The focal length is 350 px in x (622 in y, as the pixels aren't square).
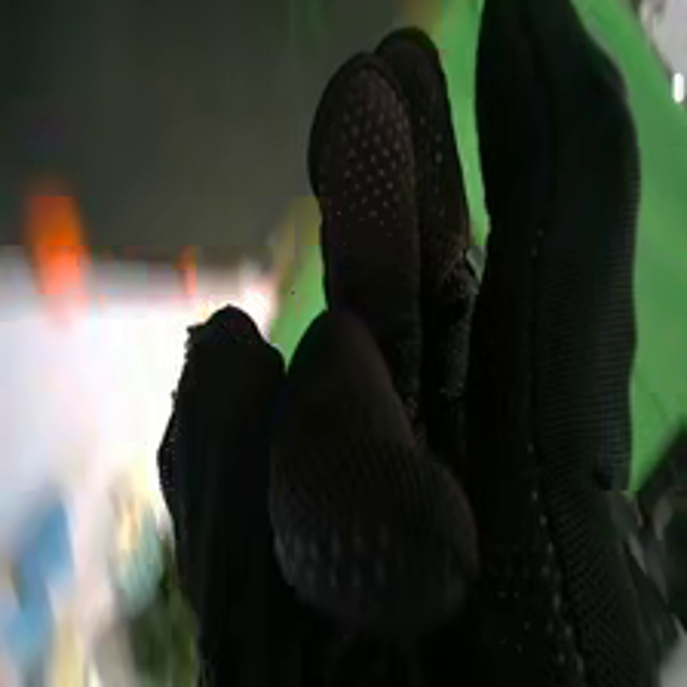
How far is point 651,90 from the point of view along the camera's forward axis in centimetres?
113.6

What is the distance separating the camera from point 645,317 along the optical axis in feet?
3.814

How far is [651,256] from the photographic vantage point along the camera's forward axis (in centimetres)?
115.4

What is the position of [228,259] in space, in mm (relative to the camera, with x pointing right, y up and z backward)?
(-82, 32, -241)

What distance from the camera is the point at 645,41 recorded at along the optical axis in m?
1.135

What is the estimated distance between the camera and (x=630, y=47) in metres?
1.134

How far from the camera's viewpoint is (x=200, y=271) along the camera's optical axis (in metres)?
0.216

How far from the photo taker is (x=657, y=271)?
1157 mm

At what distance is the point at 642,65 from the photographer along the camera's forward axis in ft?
3.724

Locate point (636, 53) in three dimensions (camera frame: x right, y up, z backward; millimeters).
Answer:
(956, 534, -1135)

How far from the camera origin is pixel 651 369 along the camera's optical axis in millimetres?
1170
